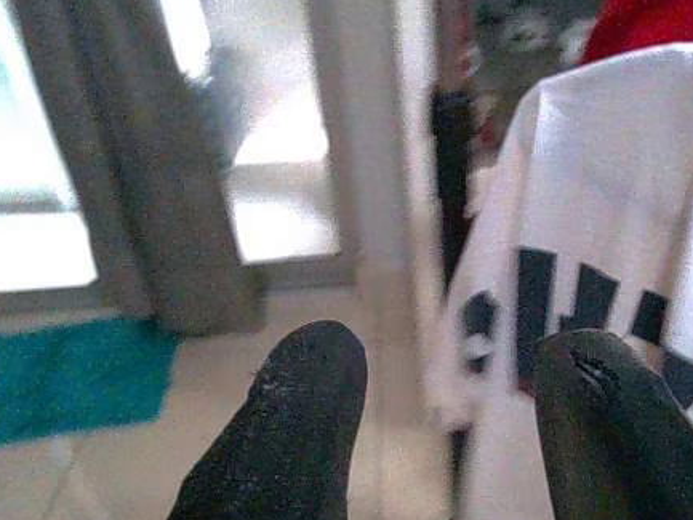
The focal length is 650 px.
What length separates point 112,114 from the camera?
1.055 metres

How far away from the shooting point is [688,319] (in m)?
0.314

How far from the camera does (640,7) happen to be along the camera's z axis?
42.1 centimetres

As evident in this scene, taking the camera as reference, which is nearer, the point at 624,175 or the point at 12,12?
the point at 624,175

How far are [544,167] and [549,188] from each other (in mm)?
13

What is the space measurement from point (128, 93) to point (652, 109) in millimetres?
880

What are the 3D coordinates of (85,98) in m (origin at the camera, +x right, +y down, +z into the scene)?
(-0.396, -0.246, 1.041)

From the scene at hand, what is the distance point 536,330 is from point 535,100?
0.473 feet

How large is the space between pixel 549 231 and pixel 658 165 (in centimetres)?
7.7

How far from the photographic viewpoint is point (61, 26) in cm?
99.2

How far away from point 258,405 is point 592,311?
33.6 centimetres

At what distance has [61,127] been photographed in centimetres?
106.5

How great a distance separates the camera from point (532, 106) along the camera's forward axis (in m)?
0.367

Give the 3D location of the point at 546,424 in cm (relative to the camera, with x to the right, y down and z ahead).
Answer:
(2.9, 2.4, 9.1)

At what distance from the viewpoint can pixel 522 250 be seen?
1.309ft

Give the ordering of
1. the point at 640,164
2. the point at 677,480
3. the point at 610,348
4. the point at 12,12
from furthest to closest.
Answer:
the point at 12,12
the point at 640,164
the point at 610,348
the point at 677,480

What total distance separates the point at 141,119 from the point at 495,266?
79.7cm

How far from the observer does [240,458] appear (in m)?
0.065

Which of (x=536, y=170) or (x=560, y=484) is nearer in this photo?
(x=560, y=484)

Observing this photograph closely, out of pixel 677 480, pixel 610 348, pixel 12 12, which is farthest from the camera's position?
pixel 12 12

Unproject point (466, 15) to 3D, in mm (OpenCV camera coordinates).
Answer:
(66, -134, 359)

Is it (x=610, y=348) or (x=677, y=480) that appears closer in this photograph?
(x=677, y=480)

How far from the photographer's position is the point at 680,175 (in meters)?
0.314
